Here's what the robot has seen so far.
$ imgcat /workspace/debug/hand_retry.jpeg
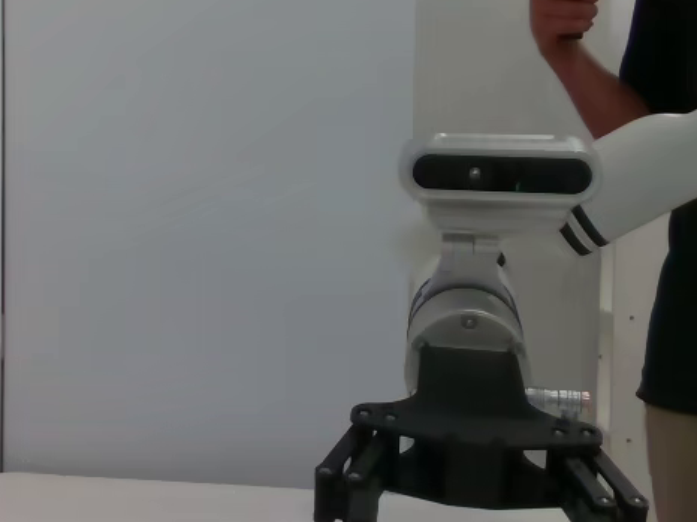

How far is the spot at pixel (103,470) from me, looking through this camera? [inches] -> about 34.1 inches
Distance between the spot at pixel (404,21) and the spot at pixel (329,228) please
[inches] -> about 8.0 inches
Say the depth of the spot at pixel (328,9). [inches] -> about 32.9 inches
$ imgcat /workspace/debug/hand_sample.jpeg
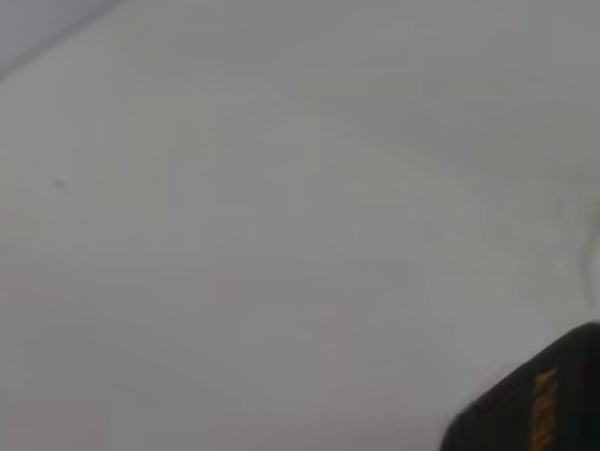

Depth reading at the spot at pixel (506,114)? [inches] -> about 15.4 inches
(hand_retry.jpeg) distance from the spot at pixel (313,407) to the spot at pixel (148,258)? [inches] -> about 8.3 inches
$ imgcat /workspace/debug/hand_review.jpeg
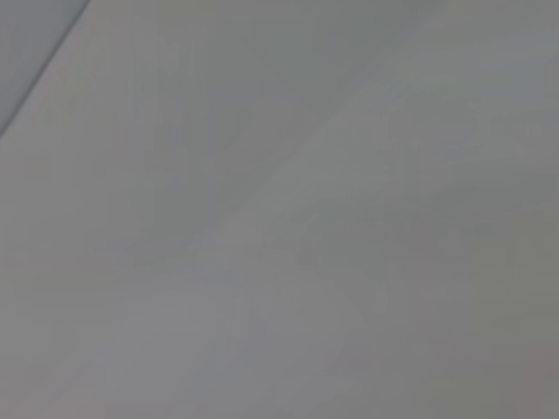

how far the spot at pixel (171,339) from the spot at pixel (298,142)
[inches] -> about 4.6 inches
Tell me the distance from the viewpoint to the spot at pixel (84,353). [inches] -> about 15.9 inches
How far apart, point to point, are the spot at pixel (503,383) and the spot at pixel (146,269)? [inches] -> about 6.3 inches
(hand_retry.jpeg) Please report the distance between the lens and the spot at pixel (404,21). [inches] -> about 33.1 inches
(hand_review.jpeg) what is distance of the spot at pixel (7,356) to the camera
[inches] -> about 16.3 inches
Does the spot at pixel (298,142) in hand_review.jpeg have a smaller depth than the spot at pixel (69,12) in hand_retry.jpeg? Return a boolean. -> true
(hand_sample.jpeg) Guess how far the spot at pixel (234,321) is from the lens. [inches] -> about 13.3 inches
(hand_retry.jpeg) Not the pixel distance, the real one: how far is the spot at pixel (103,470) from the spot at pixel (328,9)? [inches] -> about 19.0 inches
